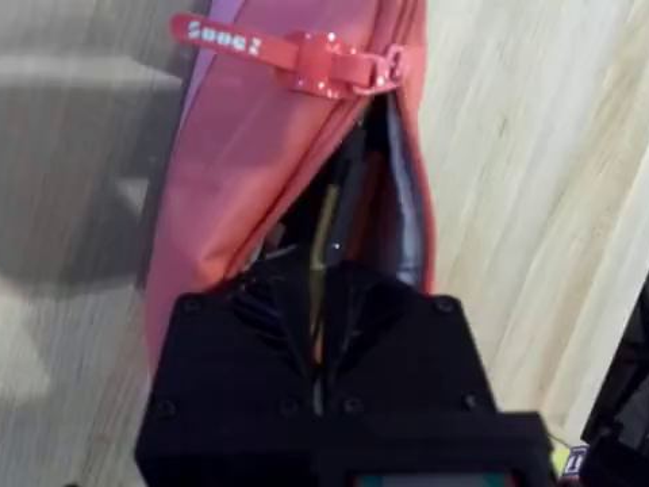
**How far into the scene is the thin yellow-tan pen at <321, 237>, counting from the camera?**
0.186 m.

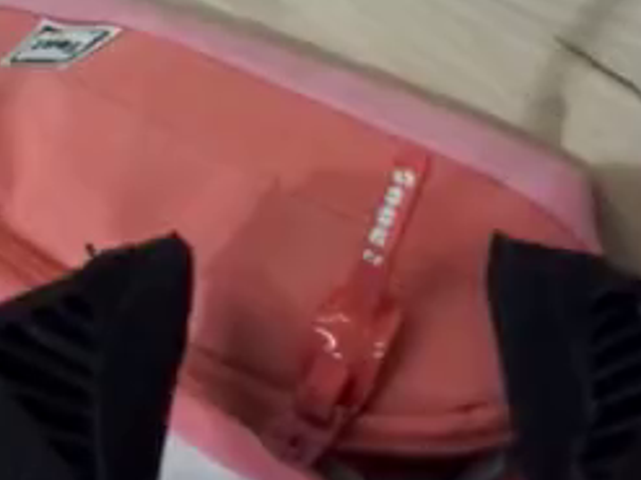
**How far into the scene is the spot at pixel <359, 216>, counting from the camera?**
0.219 m.

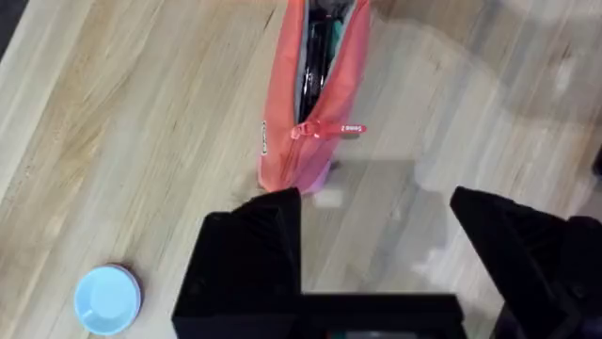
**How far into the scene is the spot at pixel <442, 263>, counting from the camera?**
0.389 m.

